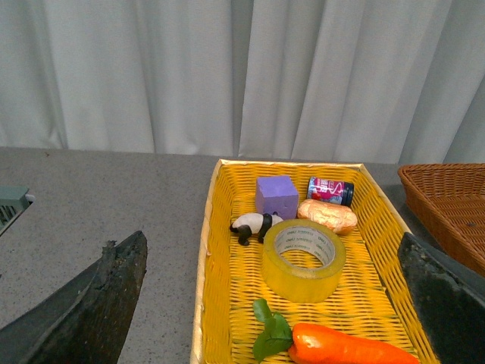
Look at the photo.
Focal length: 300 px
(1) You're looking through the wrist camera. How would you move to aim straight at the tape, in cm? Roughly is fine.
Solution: You'd go 6 cm right and 22 cm down.
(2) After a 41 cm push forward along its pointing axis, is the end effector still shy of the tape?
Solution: no
